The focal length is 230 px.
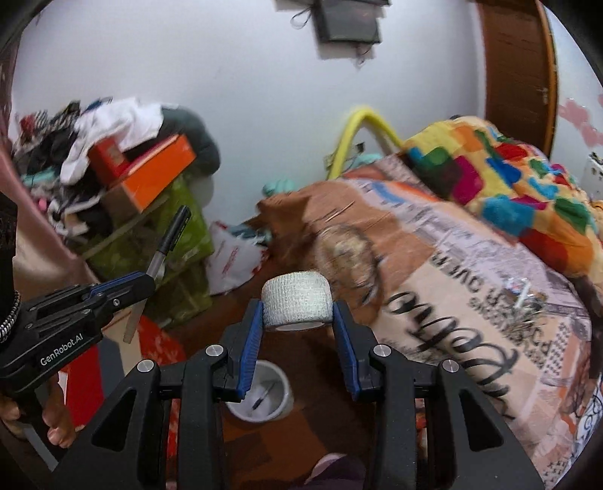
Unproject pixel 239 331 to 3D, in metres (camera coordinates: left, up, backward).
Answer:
(0.023, -0.034, -0.091)

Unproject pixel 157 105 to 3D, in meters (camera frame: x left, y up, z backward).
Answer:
(0.433, 0.455, -0.536)

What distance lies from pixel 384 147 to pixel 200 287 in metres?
1.45

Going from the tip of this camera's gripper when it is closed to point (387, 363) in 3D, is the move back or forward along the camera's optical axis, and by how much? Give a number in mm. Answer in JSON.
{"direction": "back", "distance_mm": 60}

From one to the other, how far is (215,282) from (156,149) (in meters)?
0.66

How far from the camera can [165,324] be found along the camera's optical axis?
928mm

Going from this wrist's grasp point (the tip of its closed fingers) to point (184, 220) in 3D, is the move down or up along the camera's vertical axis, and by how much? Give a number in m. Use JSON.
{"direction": "up", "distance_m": 0.062}

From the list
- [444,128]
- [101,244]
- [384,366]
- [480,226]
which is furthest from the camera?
[444,128]

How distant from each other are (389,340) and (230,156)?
40.87 inches

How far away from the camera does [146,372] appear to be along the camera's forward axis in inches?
2.39

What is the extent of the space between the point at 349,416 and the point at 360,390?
2.392 feet

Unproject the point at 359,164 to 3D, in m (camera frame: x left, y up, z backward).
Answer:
(-0.264, 0.342, -0.868)

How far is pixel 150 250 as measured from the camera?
64.6cm

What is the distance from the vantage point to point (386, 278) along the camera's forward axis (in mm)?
390

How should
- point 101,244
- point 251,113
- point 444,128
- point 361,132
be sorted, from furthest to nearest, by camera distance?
point 361,132
point 251,113
point 444,128
point 101,244

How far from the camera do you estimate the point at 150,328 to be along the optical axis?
65.0cm

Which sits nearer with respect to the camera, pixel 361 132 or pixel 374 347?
pixel 374 347

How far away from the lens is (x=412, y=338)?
330 mm

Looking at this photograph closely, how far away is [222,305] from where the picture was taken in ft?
3.28

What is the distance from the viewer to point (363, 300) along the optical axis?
0.41 m

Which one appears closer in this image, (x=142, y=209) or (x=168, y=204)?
(x=142, y=209)

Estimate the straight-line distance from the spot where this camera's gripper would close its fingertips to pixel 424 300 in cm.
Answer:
30.5

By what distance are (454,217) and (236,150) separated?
97.4 cm

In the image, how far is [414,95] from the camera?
1.27 meters

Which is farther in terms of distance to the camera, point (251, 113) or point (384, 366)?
point (251, 113)

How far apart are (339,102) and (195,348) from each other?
1.44 meters

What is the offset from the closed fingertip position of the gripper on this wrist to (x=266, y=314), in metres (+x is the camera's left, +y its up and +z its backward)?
(0.015, 0.004, 0.018)
